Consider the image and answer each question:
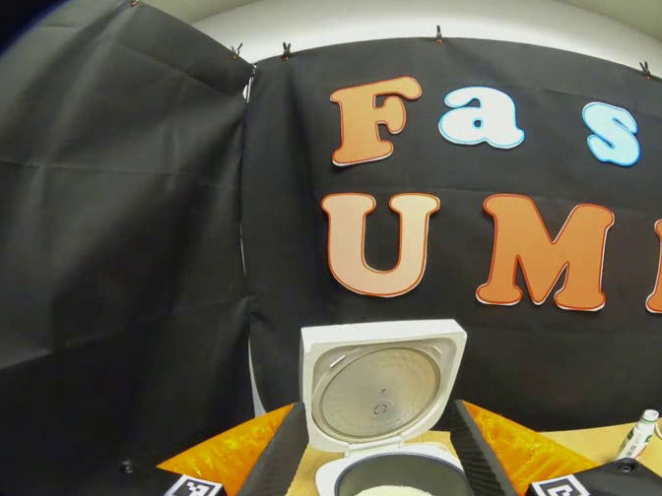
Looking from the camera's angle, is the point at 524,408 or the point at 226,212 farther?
the point at 226,212

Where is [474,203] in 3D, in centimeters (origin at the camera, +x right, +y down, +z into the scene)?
(35.3, -13.5, 72.3)

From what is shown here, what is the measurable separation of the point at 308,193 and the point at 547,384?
0.925 metres

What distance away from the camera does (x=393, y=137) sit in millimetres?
822

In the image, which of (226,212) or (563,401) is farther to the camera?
(226,212)

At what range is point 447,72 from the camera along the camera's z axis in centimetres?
77.0

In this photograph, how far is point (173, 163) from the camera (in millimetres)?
750

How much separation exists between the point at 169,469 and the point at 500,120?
3.104 ft

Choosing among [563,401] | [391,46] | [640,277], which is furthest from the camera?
[391,46]

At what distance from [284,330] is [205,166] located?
61.1 cm

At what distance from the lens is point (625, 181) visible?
1.785ft

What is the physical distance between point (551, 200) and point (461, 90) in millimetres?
441

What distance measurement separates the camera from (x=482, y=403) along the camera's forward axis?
26.42 inches

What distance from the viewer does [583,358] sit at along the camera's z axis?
0.564 metres

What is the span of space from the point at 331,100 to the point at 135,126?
593 millimetres

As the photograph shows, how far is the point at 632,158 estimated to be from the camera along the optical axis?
531 mm

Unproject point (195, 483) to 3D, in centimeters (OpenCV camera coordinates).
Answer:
(-4.7, 8.0, 6.5)

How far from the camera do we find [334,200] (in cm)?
88.1

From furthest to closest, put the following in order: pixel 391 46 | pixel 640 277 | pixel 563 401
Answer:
pixel 391 46 → pixel 563 401 → pixel 640 277

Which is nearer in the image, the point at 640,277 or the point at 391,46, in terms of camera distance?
the point at 640,277

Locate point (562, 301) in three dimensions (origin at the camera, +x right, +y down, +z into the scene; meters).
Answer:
(0.566, 0.139, 0.609)

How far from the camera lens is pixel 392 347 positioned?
0.348 m

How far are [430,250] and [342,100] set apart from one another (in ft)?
1.955
